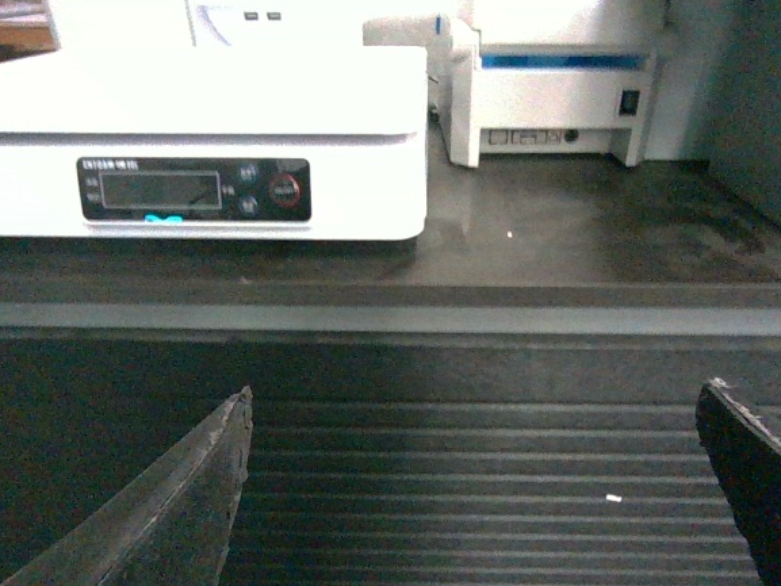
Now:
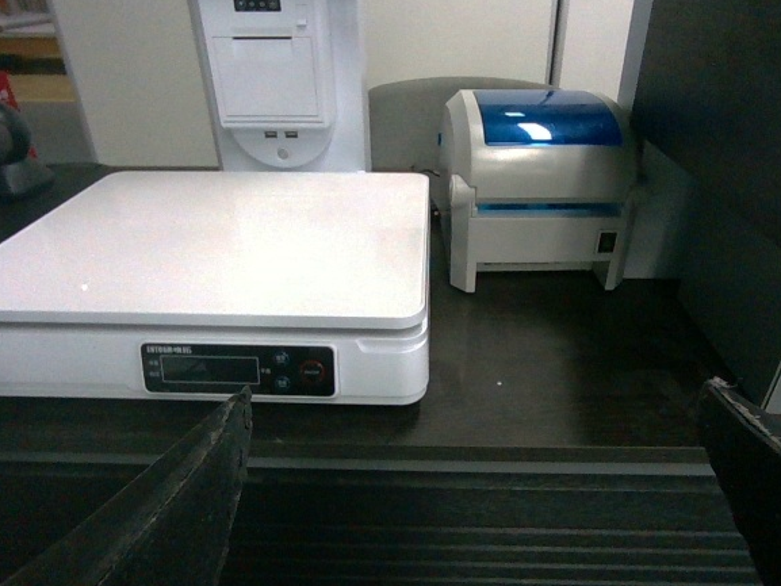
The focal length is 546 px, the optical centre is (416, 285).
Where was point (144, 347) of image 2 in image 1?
[79, 162]
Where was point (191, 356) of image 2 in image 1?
[138, 173]
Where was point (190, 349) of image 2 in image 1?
[136, 164]
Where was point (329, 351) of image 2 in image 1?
[304, 164]
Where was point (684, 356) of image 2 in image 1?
[723, 215]
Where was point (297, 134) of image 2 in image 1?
[280, 16]
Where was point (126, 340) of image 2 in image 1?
[58, 154]
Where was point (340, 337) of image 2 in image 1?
[317, 146]
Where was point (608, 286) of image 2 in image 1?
[629, 161]
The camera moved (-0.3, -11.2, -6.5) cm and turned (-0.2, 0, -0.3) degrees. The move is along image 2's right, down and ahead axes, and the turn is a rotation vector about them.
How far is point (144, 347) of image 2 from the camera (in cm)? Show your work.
In image 1: (79, 162)
Lens distortion: small
Corrected for the turn = (79, 162) rotated by (0.2, 0, 0.3) degrees = (79, 158)
Parallax in y = 158 − 347 = -189 px
Pixels from centre = 158 − 285 = -127 px
Depth = (focal length × move down − pixels from centre × move ahead) / parallax = (546 × (-11.2) − (-127) × (-6.5)) / (-189) = (-6115.2 − 825.5) / (-189) = -6940.7 / (-189) = 36.7 cm
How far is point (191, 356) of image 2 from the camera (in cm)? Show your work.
In image 1: (138, 173)
Lens distortion: small
Corrected for the turn = (138, 173) rotated by (0.2, 0, 0.3) degrees = (138, 170)
Parallax in y = 170 − 356 = -186 px
Pixels from centre = 170 − 285 = -115 px
Depth = (focal length × move down − pixels from centre × move ahead) / parallax = (546 × (-11.2) − (-115) × (-6.5)) / (-186) = (-6115.2 − 747.5) / (-186) = -6862.7 / (-186) = 36.9 cm
